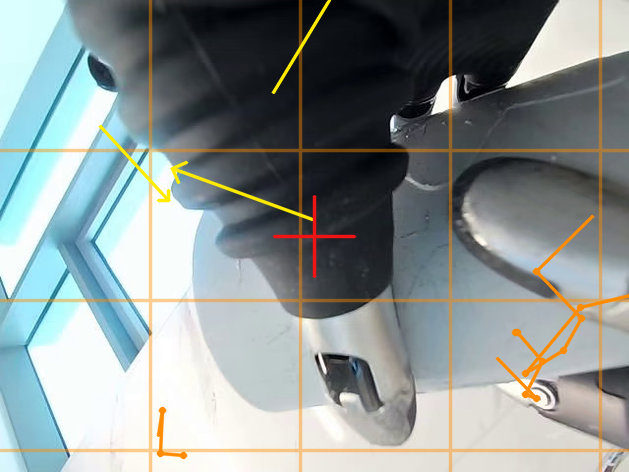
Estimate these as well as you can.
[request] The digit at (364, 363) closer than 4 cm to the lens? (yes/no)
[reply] No.
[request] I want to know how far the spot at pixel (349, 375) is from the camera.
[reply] 8 cm.
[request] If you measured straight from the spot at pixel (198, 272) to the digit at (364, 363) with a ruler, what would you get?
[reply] 6 cm.
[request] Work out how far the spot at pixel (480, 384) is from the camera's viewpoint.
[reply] 9 cm.
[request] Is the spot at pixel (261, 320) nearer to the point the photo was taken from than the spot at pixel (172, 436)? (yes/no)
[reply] Yes.
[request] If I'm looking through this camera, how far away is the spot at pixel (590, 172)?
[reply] 7 cm.
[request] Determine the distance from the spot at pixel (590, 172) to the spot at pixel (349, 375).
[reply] 8 cm.
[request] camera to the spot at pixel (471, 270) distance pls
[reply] 8 cm.
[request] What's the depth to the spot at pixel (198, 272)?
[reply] 10 cm.
